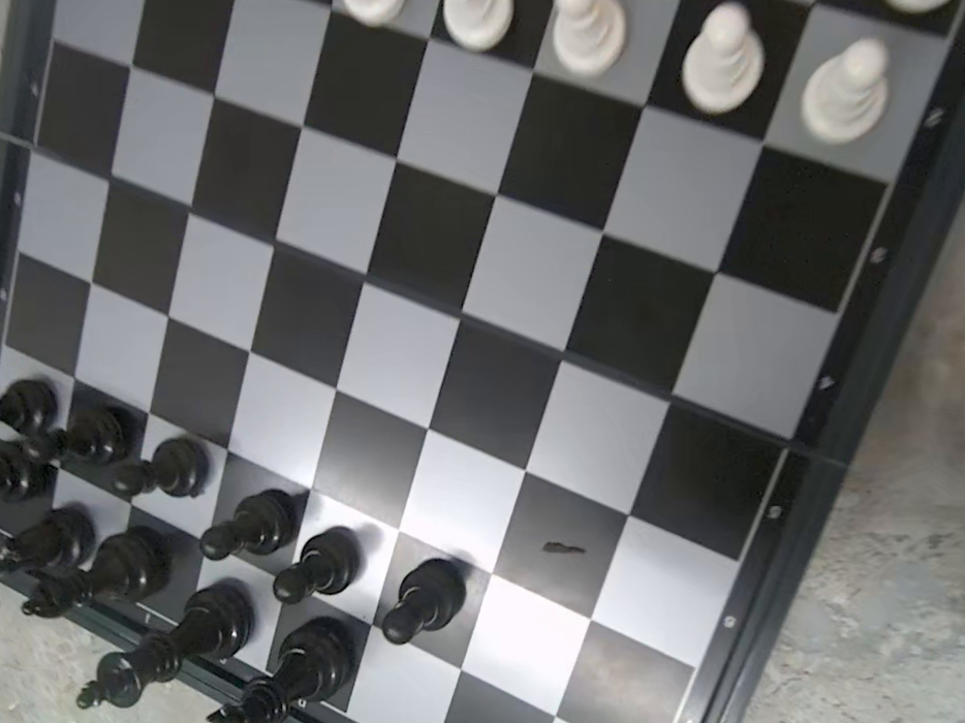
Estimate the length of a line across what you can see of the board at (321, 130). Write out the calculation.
Physical size ≈ 24.7 cm
Endpoints: (15, 3), (888, 365)
Size in pixels = √((888 - 15)² + (365 - 3)²) = 945 px
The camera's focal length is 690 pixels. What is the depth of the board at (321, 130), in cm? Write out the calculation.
Distance from the camera = focal length × physical size / size in pixels = 690 × 24.7 / 945 = 18.0 cm
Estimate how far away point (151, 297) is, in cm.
19.6
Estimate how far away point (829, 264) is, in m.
0.151
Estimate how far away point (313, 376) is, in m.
0.186
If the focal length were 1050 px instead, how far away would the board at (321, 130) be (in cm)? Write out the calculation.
Distance from the camera = focal length × physical size / size in pixels = 1050 × 24.7 / 945 = 27.4 cm
